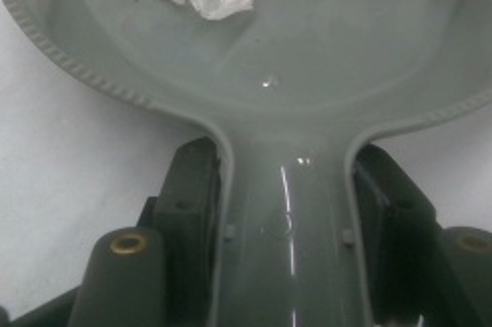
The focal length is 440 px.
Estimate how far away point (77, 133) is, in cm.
12.8
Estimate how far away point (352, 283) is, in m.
0.075
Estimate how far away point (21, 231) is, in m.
0.116
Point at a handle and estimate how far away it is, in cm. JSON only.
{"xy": [290, 321], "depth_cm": 7.2}
